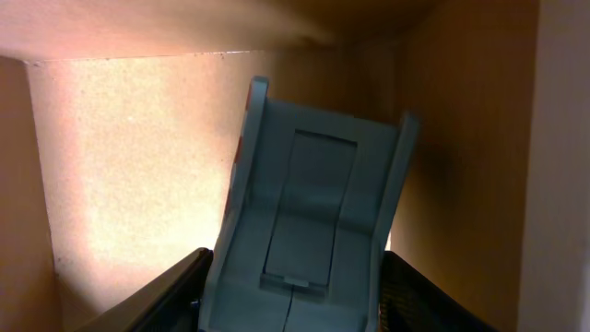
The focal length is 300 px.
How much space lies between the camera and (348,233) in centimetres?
8.4

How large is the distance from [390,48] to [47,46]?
0.149 meters

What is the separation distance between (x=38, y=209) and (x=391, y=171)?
0.569 feet

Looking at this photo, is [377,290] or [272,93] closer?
[377,290]

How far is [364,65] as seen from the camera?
140mm

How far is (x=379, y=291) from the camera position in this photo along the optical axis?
0.264 ft

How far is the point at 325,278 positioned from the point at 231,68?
0.349 ft

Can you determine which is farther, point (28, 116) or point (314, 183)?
point (28, 116)

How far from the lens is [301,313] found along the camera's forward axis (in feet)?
0.250

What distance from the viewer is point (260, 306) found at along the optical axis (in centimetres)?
7.6

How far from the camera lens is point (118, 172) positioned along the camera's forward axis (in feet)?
0.506

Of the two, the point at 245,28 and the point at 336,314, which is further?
the point at 245,28

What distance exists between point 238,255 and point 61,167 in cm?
13.2

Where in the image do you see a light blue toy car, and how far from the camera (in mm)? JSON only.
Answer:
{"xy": [309, 212], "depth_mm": 85}

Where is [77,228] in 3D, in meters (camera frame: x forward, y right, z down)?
(0.158, -0.114, 0.034)

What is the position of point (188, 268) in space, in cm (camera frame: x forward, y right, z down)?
(8.1, -2.8, 2.8)

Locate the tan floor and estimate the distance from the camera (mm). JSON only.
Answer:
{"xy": [129, 158], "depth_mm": 153}

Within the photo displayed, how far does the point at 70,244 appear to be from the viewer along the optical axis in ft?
0.522

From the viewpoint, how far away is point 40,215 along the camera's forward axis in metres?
0.152
